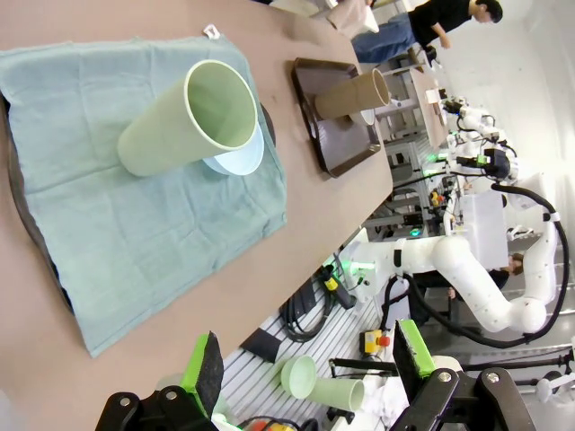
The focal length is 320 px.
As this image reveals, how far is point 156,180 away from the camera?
0.380 m

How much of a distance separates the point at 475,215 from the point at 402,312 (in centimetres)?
101.9

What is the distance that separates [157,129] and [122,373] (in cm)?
27.3

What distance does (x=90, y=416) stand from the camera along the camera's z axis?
0.893 ft

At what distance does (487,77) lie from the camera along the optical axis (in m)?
3.852

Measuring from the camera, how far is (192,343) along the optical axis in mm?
409

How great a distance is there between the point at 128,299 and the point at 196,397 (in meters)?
0.281

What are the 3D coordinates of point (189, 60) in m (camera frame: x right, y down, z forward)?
(-0.154, -0.258, 0.419)

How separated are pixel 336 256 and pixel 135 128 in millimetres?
834

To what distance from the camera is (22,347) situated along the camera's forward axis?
22.6 cm

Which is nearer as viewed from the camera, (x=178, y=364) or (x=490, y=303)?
(x=178, y=364)

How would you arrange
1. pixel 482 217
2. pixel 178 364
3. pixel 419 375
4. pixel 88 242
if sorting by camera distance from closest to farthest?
pixel 419 375
pixel 88 242
pixel 178 364
pixel 482 217

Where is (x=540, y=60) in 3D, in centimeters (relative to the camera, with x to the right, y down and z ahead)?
(360.7, -253.1, 324.1)

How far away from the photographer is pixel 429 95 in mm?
2356

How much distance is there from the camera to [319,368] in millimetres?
927

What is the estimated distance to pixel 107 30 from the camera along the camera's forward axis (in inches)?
12.39

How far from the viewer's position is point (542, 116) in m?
3.581

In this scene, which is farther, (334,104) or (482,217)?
(482,217)

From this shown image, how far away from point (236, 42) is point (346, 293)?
0.766 metres

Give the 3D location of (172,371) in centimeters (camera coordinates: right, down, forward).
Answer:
(-15.6, 17.8, 37.7)

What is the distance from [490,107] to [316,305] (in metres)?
4.763

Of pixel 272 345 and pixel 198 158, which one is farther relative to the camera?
pixel 272 345

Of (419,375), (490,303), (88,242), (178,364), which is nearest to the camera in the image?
(419,375)
